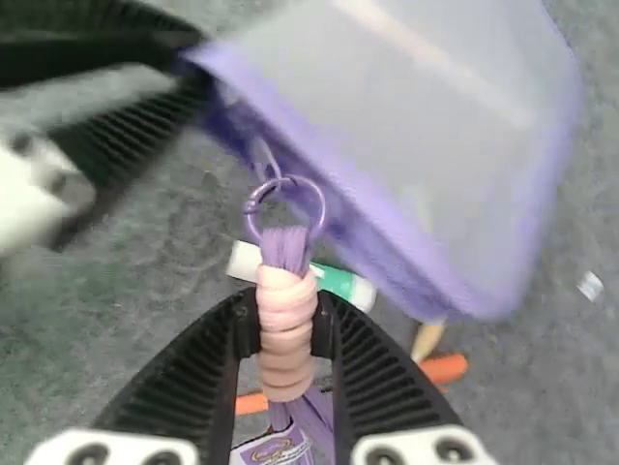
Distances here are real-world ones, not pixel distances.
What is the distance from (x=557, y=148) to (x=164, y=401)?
0.274 meters

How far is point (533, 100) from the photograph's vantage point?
27.0 centimetres

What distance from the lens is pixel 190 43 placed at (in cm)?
16.2

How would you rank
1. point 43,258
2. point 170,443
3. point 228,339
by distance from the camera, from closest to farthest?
point 170,443 → point 228,339 → point 43,258

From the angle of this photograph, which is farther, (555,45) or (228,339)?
(555,45)

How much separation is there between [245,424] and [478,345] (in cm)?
15.2

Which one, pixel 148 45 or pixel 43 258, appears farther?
pixel 43 258

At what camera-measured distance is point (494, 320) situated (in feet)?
0.913

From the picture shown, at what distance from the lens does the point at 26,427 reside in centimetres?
24.0

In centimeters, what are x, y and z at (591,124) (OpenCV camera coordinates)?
(17.4, -6.9, 28.0)

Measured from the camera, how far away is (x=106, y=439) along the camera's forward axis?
7.4cm

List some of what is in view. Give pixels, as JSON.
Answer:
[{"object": "pink-wrapped pull cord", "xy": [286, 349]}, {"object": "zipper ring", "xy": [283, 205]}]

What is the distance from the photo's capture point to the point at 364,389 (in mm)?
95

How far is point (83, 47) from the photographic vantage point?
143mm

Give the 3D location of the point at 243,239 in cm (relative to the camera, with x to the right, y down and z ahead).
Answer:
(-4.3, 0.4, 25.1)

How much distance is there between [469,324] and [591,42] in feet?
0.637

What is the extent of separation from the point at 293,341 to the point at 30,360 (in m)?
0.188

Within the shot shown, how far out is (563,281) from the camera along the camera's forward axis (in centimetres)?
28.4
